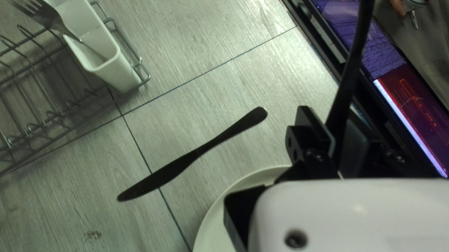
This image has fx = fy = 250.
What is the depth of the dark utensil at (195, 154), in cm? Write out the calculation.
Real size: about 23.7 cm
Endpoints: (123, 201), (266, 110)
Size in pixels = sqrt((266 - 123)^2 + (201 - 110)^2) = 169 px
Distance = focal length * real size / size in pixels = 250 * 23.7 / 169 = 35.1 cm
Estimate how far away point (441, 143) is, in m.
0.396
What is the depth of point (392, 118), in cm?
36.1
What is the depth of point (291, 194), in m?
0.077
